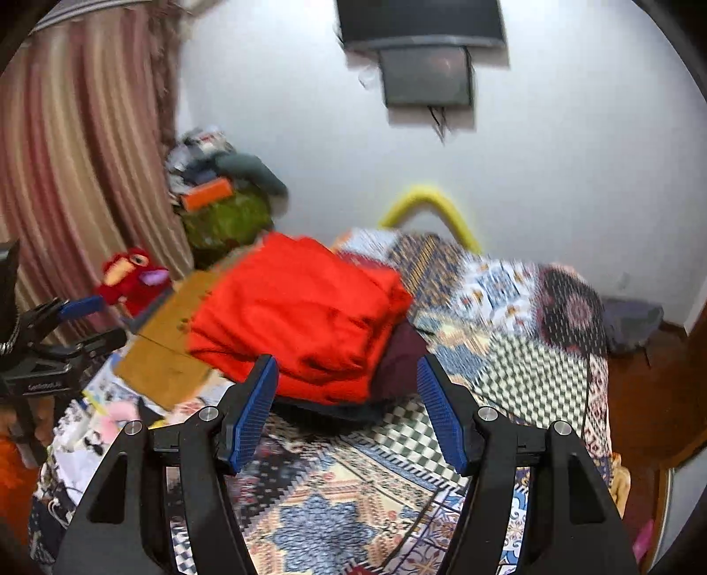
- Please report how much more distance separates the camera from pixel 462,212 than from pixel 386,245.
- 580 mm
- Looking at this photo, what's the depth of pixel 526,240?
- 1141 mm
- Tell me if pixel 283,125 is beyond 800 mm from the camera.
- Yes
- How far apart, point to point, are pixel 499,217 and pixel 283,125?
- 1256 mm
